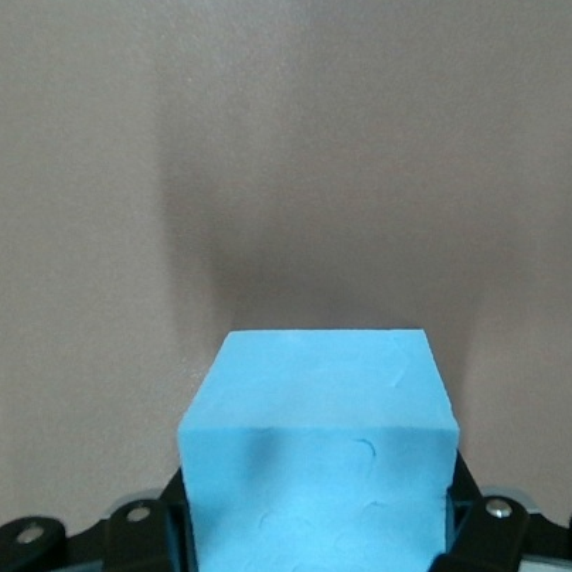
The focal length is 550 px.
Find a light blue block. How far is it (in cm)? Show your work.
Pixel: (317, 435)
Edge pixels: (181, 460), (453, 460)
Size in the image = 453 - 181 = 272 px
Actual size: about 5.8 cm
Depth = focal length * actual size / size in the image = 550 * 5.8 / 272 = 11.7 cm
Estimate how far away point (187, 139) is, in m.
0.158
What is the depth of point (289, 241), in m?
0.166
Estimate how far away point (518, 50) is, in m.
0.157
